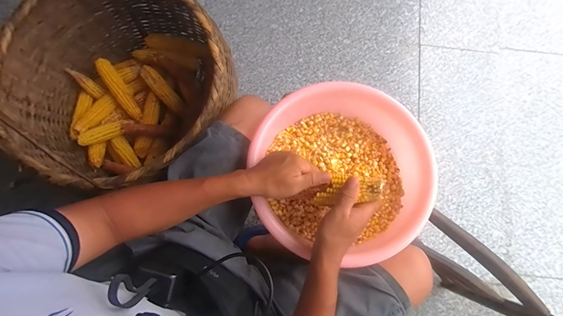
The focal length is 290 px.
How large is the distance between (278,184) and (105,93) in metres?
0.691

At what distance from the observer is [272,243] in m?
0.790

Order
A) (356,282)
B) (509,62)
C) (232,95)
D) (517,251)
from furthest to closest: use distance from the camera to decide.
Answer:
(509,62)
(517,251)
(232,95)
(356,282)

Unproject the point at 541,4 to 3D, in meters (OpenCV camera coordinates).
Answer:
(0.992, -0.585, 1.069)

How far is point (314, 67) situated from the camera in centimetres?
102.4

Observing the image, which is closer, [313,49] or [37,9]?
[37,9]

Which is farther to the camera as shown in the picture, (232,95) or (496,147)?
(496,147)

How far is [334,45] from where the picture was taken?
1.038 m

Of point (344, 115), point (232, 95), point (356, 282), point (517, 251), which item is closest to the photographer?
point (356, 282)

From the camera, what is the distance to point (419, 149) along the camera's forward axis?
517 mm

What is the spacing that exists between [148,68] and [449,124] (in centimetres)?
97.4

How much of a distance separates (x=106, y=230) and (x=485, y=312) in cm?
102.5

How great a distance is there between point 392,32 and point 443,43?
183mm

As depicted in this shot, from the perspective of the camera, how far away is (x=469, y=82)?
100.1 centimetres

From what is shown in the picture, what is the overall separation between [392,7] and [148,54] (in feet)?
2.860

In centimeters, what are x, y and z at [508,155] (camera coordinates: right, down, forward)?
(76.3, -0.8, 95.1)

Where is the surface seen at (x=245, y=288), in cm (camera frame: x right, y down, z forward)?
(-5.5, 20.2, 44.6)

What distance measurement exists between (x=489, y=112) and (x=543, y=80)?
243 mm

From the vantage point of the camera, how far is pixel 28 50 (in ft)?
2.355

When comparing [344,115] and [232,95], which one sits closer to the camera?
[344,115]

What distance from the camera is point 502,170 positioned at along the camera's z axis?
37.01 inches

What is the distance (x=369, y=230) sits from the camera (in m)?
0.519

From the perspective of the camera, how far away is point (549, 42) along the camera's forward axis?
1.038 m
